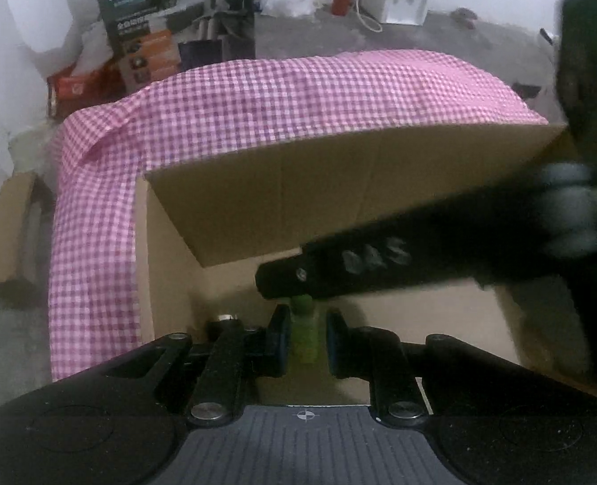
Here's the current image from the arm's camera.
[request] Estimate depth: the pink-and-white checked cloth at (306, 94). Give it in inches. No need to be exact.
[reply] 12 in
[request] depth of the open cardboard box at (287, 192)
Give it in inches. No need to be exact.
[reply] 8 in
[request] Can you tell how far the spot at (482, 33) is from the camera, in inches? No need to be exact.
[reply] 56 in
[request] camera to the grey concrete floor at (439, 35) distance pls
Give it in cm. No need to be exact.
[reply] 131 cm
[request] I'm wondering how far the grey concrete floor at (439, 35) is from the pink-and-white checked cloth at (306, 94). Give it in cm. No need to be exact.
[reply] 150 cm
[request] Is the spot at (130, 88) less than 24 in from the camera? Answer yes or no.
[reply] no
